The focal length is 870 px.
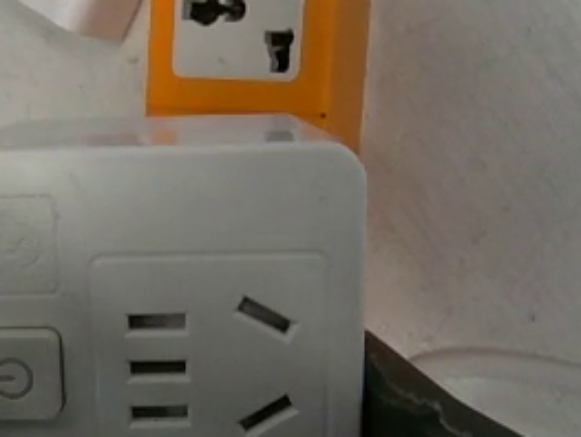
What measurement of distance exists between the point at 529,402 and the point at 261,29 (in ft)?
0.380

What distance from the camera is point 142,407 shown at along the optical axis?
11.2 cm

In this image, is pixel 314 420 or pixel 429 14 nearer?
pixel 314 420

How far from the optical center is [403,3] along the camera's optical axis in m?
0.231

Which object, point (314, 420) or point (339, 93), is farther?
point (339, 93)

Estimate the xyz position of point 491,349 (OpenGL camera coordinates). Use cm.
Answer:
(5.1, -3.4, -22.9)

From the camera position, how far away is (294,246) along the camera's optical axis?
11.1cm

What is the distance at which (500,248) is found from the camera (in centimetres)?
22.7

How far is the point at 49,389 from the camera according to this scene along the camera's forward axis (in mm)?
109

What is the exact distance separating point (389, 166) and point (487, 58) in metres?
0.036

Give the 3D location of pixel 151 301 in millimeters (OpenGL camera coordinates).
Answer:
(-18, -11, -110)

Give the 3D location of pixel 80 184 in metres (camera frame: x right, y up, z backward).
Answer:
(-0.026, 0.004, -0.107)

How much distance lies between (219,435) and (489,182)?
0.133 m

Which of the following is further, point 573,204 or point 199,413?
point 573,204

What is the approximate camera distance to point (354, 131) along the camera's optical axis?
229mm

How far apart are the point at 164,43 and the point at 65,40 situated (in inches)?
2.32

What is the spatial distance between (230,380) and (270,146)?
0.102ft

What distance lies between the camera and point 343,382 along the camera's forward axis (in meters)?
0.115

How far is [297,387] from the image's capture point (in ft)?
0.375

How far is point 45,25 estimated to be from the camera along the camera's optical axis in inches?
10.46

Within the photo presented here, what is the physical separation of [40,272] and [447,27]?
0.492ft
